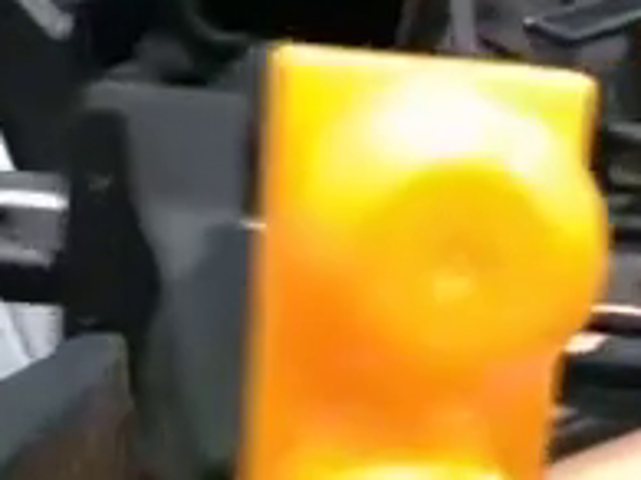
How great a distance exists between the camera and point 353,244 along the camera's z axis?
97 mm

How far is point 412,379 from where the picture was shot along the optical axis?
10.1 centimetres

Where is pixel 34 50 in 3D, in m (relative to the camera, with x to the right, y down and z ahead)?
(-0.110, -0.073, 0.408)

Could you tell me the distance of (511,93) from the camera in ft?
0.349

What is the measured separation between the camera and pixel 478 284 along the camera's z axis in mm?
96

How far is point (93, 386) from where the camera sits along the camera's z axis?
9.3cm

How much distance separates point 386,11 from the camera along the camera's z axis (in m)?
0.211

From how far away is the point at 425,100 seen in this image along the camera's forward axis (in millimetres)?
101

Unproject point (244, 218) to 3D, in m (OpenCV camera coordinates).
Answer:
(-0.012, -0.004, 0.172)

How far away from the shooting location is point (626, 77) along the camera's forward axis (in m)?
2.507

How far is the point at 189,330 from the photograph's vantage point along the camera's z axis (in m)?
0.153

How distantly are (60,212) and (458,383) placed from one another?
0.115 meters

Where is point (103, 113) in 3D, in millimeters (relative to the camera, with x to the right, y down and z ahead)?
(-36, -21, 179)

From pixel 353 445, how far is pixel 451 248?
2.3cm
